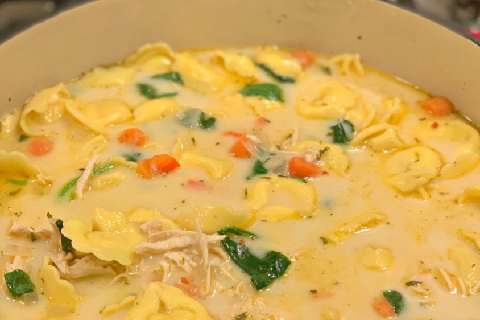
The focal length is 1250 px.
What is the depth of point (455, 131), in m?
0.67
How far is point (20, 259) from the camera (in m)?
0.58
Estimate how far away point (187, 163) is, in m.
0.64
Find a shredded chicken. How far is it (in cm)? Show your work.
Location: (87, 267)
Opposite edges: (57, 267), (112, 265)
Apparent size = sqrt((112 - 57)^2 + (267 - 265)^2) = 55 px
Physical size ≈ 2.5 cm
Depth = focal length * physical size / apparent size = 1250 * 2.5 / 55 = 56.8 cm
